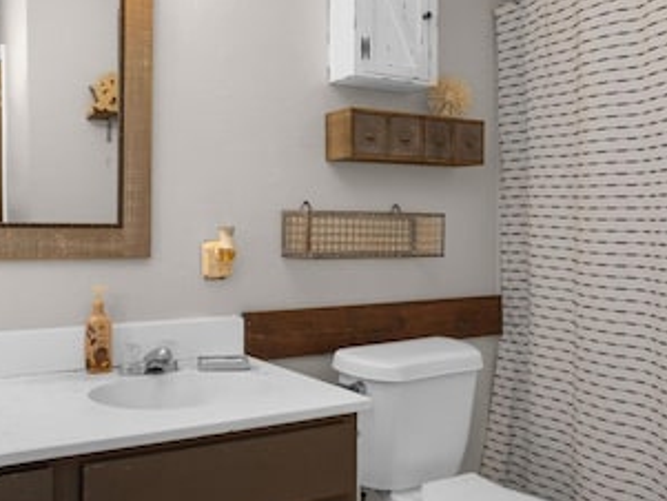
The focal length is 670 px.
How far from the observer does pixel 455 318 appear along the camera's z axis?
2.33 meters

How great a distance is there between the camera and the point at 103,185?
162 centimetres

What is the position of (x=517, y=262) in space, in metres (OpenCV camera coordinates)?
(0.62, 0.04, 2.45)

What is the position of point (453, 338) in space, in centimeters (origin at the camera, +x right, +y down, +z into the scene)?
(39, 29, 233)

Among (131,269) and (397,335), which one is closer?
(131,269)

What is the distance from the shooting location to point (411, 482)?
1.89 m

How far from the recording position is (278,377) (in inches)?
63.0

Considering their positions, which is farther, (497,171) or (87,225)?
(497,171)

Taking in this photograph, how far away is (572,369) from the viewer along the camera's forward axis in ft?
7.43

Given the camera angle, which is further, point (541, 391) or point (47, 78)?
point (541, 391)

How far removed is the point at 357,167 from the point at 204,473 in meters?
1.17

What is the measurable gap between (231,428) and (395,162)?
1.14m

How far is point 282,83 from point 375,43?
0.30m

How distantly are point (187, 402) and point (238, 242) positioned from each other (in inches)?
19.2

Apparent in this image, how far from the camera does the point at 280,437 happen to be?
129cm

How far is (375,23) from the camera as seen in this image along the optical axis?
6.55 ft

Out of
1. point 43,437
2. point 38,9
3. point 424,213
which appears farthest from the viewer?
point 424,213

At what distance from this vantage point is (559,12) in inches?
90.1

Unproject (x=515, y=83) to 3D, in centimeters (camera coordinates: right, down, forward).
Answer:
(61, -57, 242)

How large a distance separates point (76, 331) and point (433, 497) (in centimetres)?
101

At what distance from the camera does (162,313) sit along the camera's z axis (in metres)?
1.74

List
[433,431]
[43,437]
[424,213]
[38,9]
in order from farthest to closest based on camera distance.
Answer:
[424,213]
[433,431]
[38,9]
[43,437]

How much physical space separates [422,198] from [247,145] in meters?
0.68
